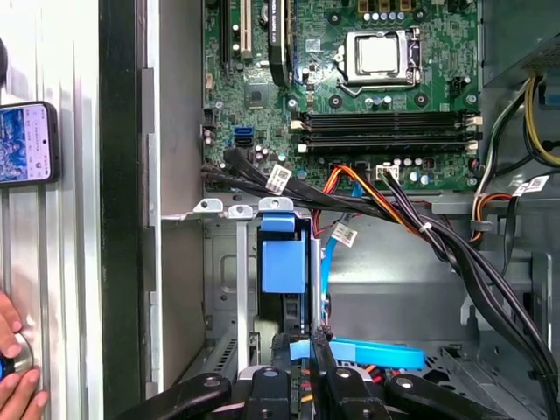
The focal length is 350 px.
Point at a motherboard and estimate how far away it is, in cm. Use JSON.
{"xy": [318, 85], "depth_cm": 30.9}
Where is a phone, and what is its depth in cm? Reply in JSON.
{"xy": [30, 162], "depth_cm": 33.3}
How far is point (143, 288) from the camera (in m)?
0.164
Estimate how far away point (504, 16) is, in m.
0.277
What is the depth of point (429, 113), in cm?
29.7
